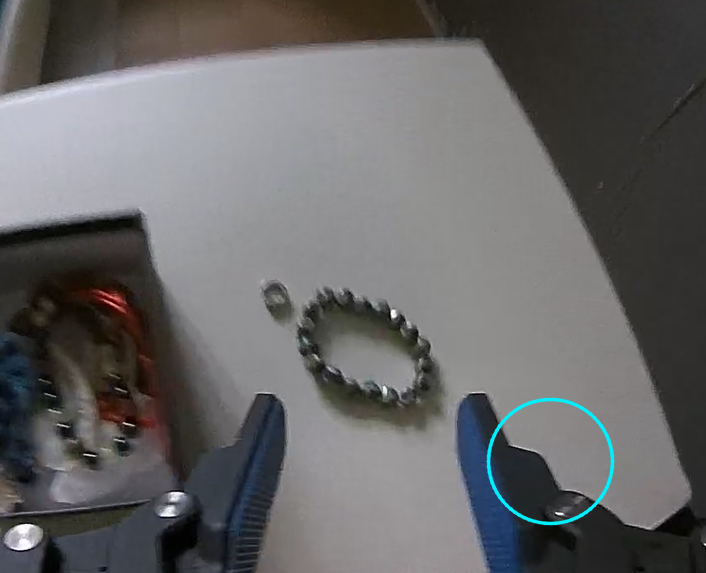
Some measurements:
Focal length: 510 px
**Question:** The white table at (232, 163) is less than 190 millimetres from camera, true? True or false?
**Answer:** false

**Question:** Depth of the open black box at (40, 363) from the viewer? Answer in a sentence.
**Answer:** From the look of it, the open black box at (40, 363) is 186 millimetres from the camera.

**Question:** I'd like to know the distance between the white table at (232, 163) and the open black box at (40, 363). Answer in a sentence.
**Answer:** The estimated distance from the open black box at (40, 363) to the white table at (232, 163) is 150 millimetres.

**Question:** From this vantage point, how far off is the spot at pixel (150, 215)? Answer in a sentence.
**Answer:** From the lens, the spot at pixel (150, 215) is about 255 millimetres away.

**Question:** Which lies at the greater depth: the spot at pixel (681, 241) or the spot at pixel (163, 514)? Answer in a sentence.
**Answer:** In terms of distance to the camera, between the spot at pixel (681, 241) and the spot at pixel (163, 514) the larger belongs to the spot at pixel (681, 241).

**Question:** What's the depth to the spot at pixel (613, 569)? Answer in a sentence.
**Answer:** The spot at pixel (613, 569) has a depth from the camera of 61 millimetres.

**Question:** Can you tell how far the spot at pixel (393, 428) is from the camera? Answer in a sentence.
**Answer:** The depth of the spot at pixel (393, 428) is 239 millimetres.

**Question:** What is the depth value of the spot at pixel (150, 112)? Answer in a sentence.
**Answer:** Along the camera's viewing axis, the spot at pixel (150, 112) is 279 millimetres out.

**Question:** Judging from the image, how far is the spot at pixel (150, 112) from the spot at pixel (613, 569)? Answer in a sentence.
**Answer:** Between the spot at pixel (150, 112) and the spot at pixel (613, 569), the distance is 308 millimetres.

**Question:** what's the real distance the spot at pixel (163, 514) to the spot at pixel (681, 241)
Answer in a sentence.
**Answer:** From the spot at pixel (163, 514) to the spot at pixel (681, 241) it is 699 millimetres.

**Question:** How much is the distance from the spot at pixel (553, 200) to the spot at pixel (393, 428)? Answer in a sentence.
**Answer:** Going straight from the spot at pixel (553, 200) to the spot at pixel (393, 428) covers 182 millimetres.

